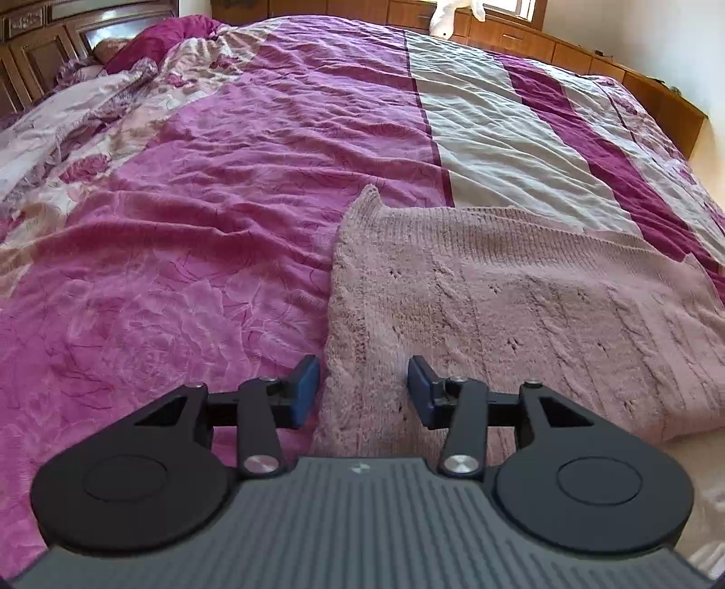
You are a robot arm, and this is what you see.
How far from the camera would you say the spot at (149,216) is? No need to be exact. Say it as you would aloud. Two hundred seventy-three millimetres.
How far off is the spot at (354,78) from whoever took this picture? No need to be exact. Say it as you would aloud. Six hundred fifty-four millimetres.
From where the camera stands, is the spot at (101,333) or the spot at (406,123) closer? The spot at (101,333).
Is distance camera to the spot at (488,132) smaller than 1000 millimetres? Yep.
